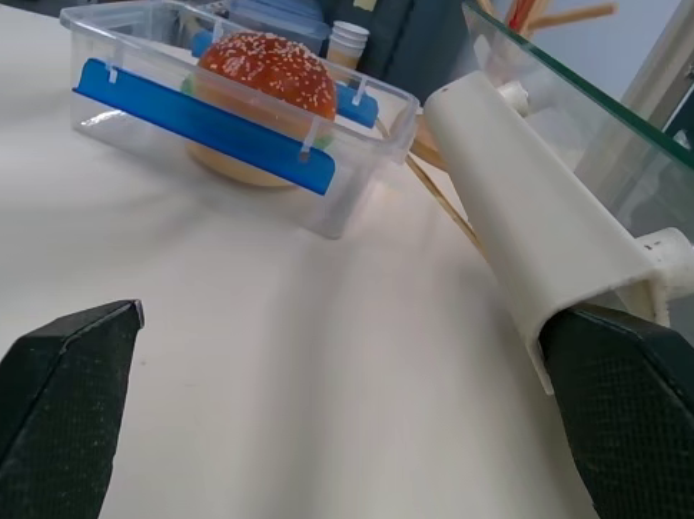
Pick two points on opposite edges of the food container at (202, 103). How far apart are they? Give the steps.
True size ≈ 17.8 cm
Edges: (72, 51), (373, 173)
Size in pixels = sqrt((373 - 72)^2 + (173 - 51)^2) = 325 px
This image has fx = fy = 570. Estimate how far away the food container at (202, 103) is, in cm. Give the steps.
Distance from the camera = focal length * true size / size in pixels = 570 * 17.8 / 325 = 31.2 cm
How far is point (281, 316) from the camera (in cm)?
26.1
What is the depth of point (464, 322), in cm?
30.2
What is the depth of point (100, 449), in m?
0.081
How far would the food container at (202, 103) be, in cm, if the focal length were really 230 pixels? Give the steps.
Distance from the camera = focal length * true size / size in pixels = 230 * 17.8 / 325 = 12.6 cm
